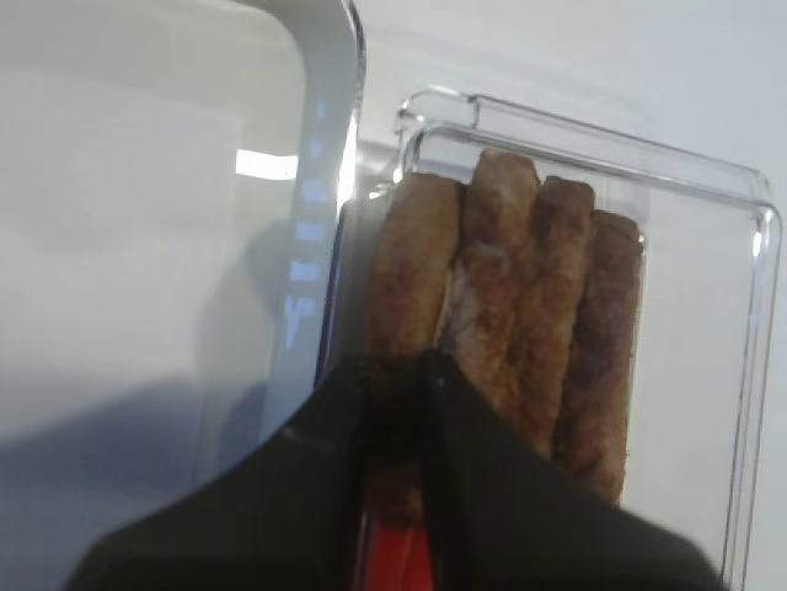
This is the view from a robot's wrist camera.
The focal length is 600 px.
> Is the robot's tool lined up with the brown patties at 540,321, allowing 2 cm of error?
No.
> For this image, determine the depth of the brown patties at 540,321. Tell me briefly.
About 13.6 cm.
